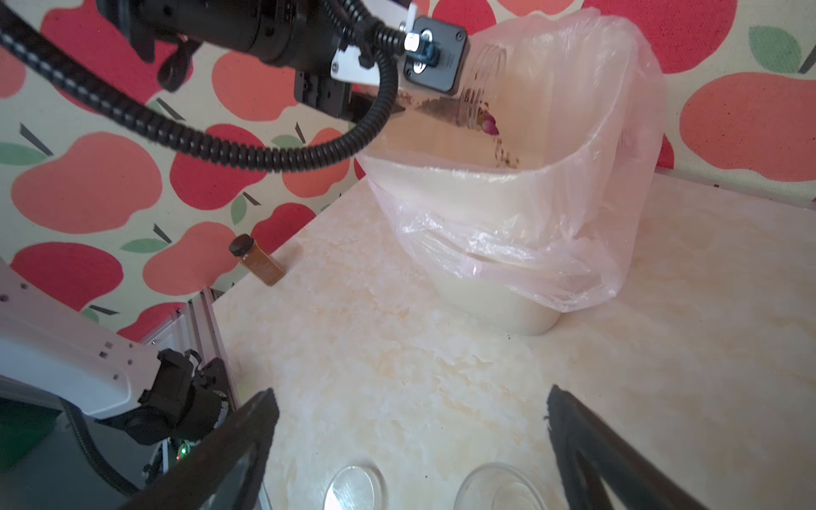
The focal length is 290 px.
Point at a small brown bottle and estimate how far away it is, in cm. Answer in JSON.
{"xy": [245, 248], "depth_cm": 53.5}
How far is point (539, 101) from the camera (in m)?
0.314
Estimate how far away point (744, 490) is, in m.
0.242
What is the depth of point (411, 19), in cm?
16.7
